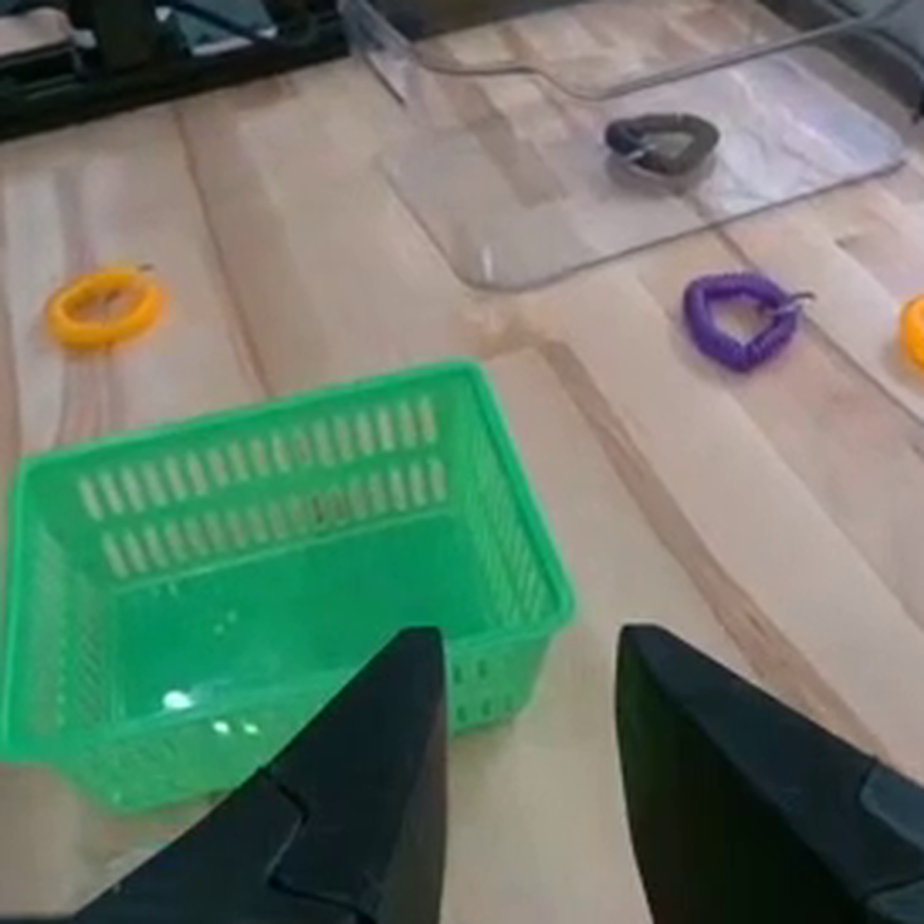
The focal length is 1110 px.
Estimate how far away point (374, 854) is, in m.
0.063
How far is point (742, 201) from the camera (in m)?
0.497
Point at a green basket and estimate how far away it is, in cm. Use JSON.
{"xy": [238, 539], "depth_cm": 37.7}
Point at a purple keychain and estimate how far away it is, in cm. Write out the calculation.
Location: (742, 286)
Opposite edges: (685, 298), (789, 338)
Apparent size = sqrt((789 - 685)^2 + (338 - 298)^2) = 111 px
Actual size ≈ 4.5 cm
Distance from the camera = focal length * actual size / apparent size = 1110 * 4.5 / 111 = 45.0 cm
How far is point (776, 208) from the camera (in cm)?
50.3
